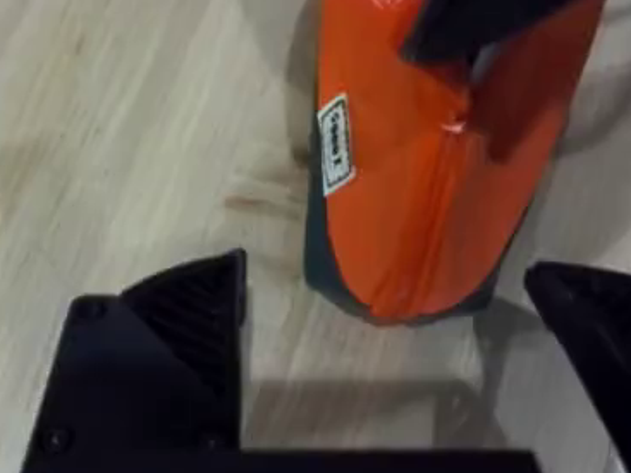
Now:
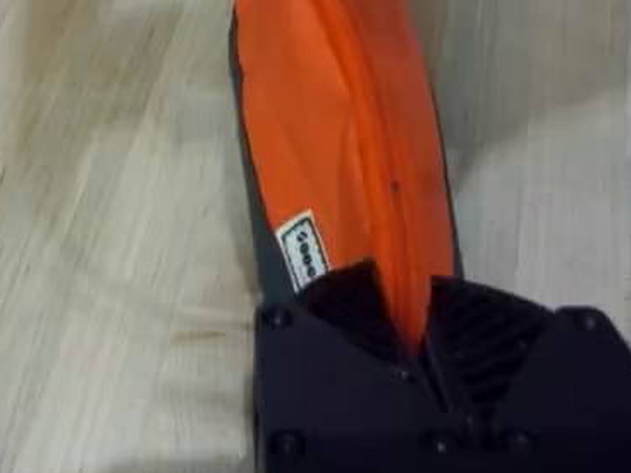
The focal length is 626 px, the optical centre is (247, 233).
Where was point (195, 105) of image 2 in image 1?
out of view
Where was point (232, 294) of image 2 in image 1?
[279, 168]
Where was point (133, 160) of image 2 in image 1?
[200, 37]
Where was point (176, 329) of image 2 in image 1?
[225, 194]
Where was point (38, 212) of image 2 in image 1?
[110, 79]
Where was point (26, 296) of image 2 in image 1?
[95, 154]
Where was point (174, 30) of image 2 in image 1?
out of view
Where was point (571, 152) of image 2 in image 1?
out of view
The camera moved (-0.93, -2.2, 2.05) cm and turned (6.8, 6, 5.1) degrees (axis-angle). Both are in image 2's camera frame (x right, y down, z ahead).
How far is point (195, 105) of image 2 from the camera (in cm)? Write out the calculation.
Match in image 1: out of view, so can't triangulate
Depth: about 31.0 cm
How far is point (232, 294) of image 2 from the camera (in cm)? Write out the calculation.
Match in image 1: (279, 168)
Lens distortion: small
With the camera's turn undone = (279, 168) rotated by (-6.8, -6, -5.1) degrees = (211, 243)
Disparity in y = 243 - 294 = -51 px
Pixels from centre = 243 - 233 = 10 px
Depth = (focal length * move down - pixels from centre * move ahead) / disparity = (626 * (-2.2) - 10 * 2.05) / (-51) = (-1377.2 - 20.5) / (-51) = -1397.7 / (-51) = 27.4 cm
